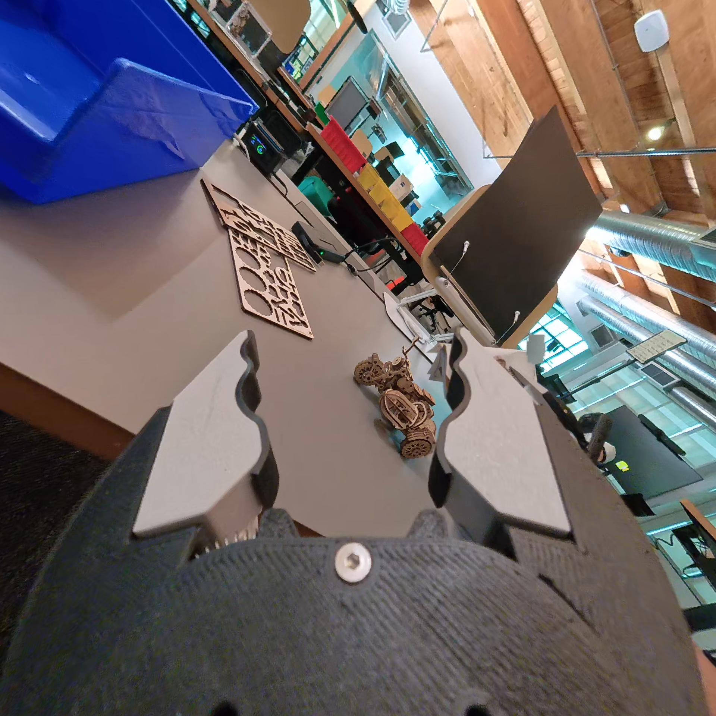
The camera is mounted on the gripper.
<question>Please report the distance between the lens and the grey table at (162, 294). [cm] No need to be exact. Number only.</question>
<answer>22</answer>
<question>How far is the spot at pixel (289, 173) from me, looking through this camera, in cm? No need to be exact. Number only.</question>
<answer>406</answer>
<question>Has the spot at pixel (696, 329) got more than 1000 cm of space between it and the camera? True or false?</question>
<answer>false</answer>
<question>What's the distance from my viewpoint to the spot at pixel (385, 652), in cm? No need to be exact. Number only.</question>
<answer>4</answer>
